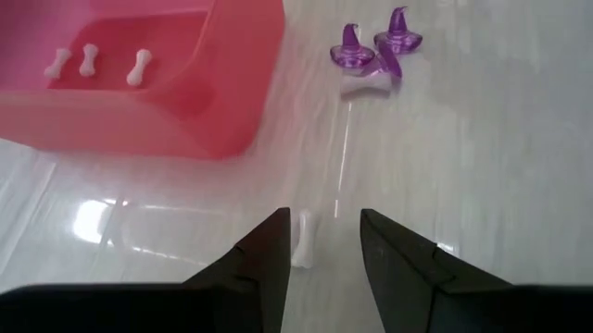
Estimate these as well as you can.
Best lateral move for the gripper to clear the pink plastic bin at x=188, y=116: right.
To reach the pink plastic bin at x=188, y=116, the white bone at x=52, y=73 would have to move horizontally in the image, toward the right.
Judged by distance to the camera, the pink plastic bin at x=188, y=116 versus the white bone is closer.
